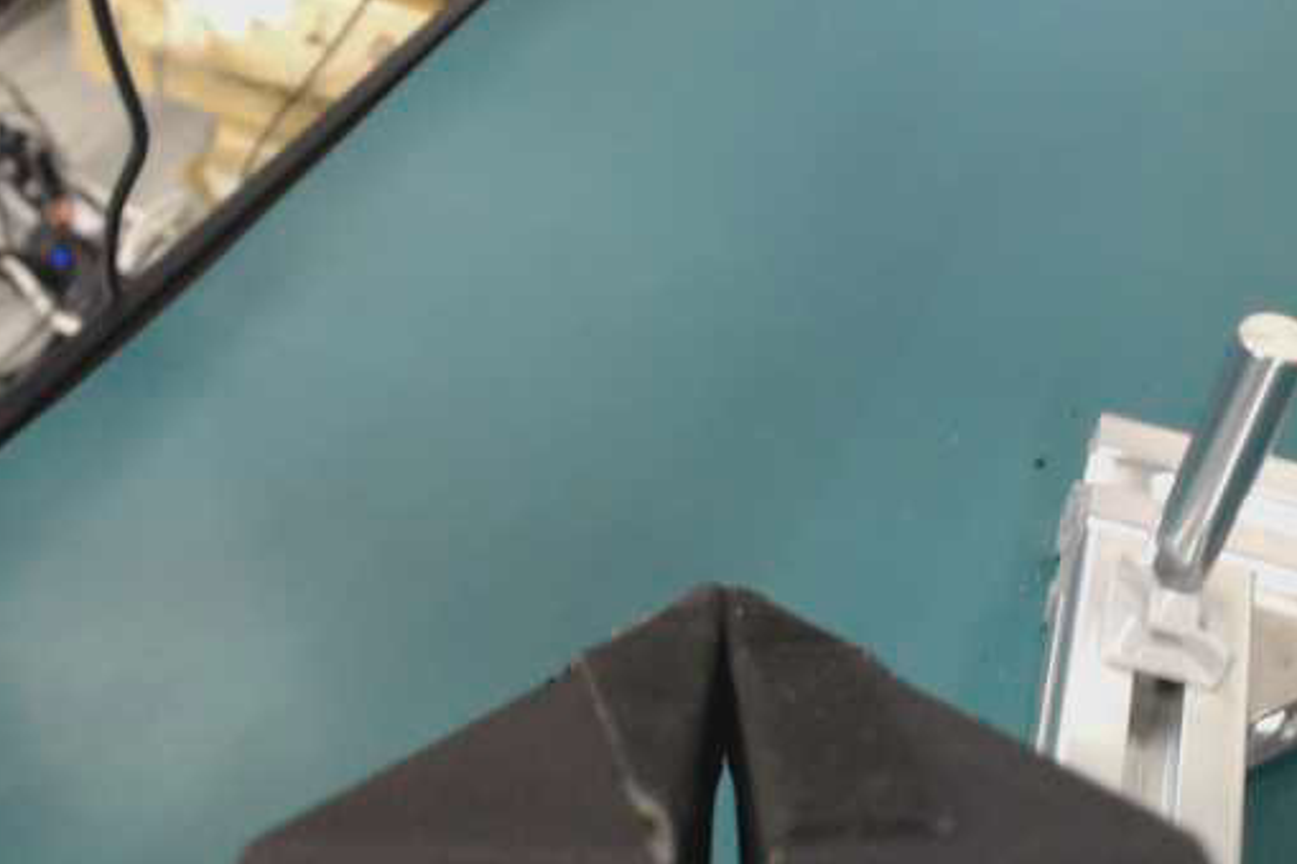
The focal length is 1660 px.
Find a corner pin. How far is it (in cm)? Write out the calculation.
Position in the image: (1232, 472)
Edge pixels: (1162, 581), (1288, 317)
Size in pixels = √((1288 - 1162)² + (581 - 317)²) = 293 px
Actual size ≈ 4.9 cm
Distance = focal length × actual size / size in pixels = 1660 × 4.9 / 293 = 27.8 cm
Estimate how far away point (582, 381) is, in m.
0.35
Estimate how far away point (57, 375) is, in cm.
33.1
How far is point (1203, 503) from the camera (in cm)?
26.4
